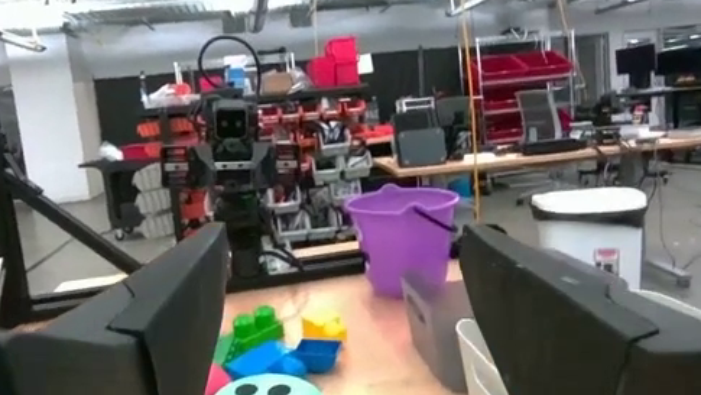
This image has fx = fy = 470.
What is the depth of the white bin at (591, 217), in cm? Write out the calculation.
Real span: about 42.2 cm
Edges: (537, 232), (644, 239)
Span in pixels = sqrt((644 - 537)^2 + (239 - 232)^2) = 107 px
Distance from the camera = focal length * real span / span in pixels = 470 * 42.2 / 107 = 185.4 cm
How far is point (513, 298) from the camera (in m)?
0.084
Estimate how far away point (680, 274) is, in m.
2.443
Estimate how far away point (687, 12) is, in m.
4.833
